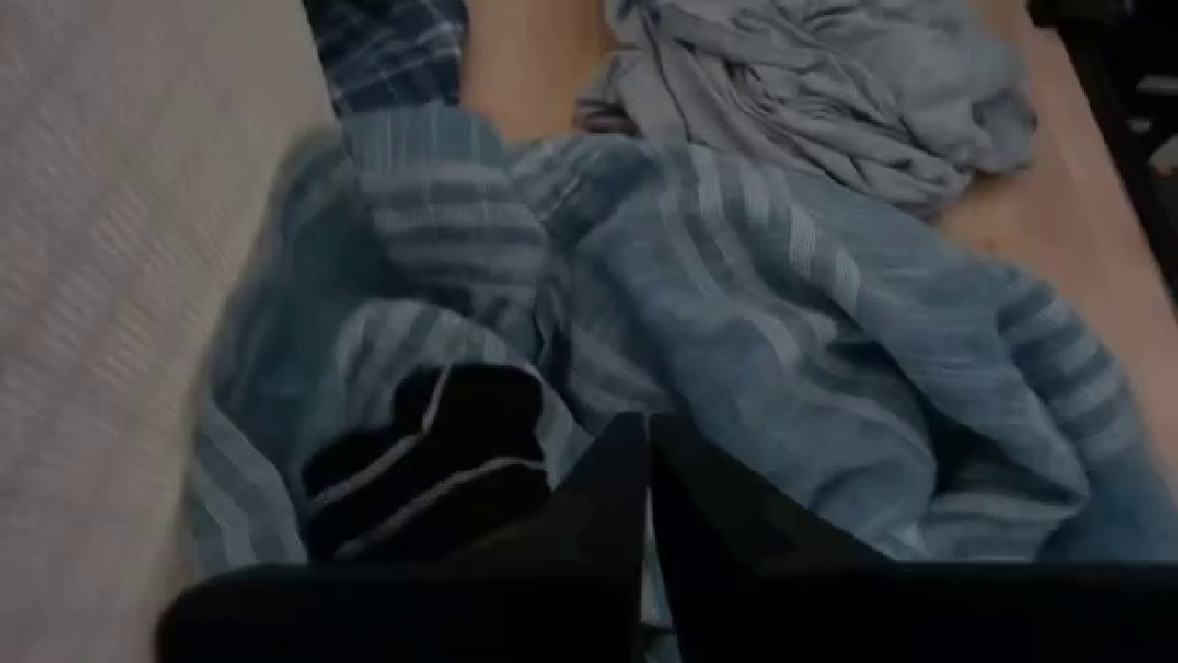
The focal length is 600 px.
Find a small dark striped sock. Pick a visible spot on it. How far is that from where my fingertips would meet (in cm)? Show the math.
Where the fingertips would meet: pixel (648, 442), depth ≈ 11.0 cm
Small dark striped sock: pixel (433, 470), depth ≈ 19.6 cm
Ahead = object depth - fingertip depth = 19.6 - 11.0 = 8.6 cm
Right of the fingertips ≈ -6.3 cm
Down from the fingertips ≈ 2.4 cm
Straight-line distance = √(ahead² + right² + down²) = √(8.6² + (-6.3)² + 2.4²) = 10.9 cm
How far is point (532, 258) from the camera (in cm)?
24.5
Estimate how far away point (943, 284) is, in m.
0.206
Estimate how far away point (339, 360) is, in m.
0.216
